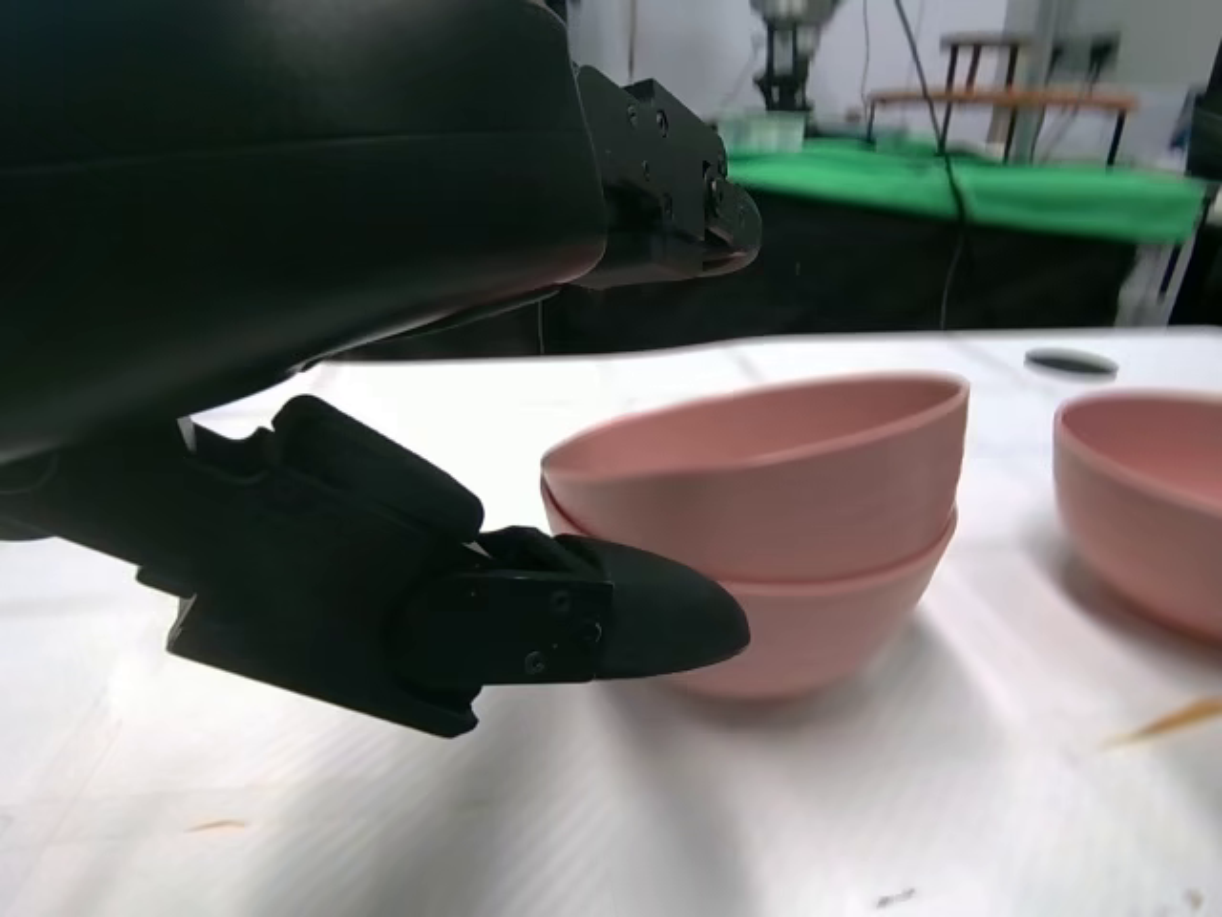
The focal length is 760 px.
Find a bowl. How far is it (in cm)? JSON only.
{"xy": [804, 482], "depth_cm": 16.0}
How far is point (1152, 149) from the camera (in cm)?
128.6
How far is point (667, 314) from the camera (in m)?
0.868
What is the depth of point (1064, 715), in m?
0.213
